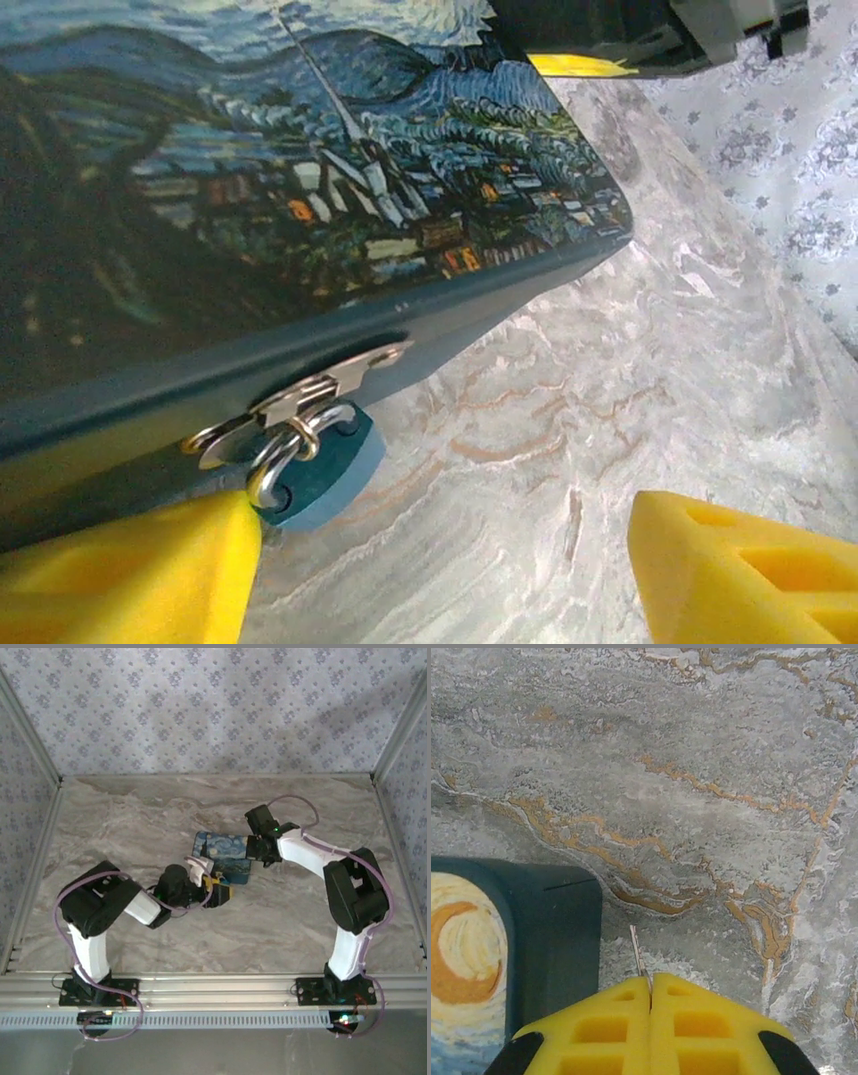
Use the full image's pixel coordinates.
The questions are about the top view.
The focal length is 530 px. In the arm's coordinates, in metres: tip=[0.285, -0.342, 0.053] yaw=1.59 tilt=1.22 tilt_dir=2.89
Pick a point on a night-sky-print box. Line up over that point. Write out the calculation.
Night-sky-print box: at (282, 201)
Going straight down, the gripper lands at: (346, 566)
Gap right in the picture ~ -0.048 m
Gap up in the picture ~ 0.020 m
Picture right, in the arm's axes = (cos(yaw), sin(yaw)) = (cos(1.59), sin(1.59)) = (-0.019, 1.000)
Picture up, in the arm's axes = (-sin(yaw), cos(yaw)) = (-1.000, -0.019)
Move = gap right * picture right + gap up * picture up = -0.048 * (-0.019, 1.000) + 0.020 * (-1.000, -0.019) = (-0.019, -0.048) m
Goal = tip + move = (0.285, -0.342) + (-0.019, -0.048) = (0.266, -0.390) m
Distance to move = sqrt((-0.019)**2 + (-0.048)**2) = 0.052 m
Lined up to begin with (within 0.02 m)? 0.052 >= 0.02, so no
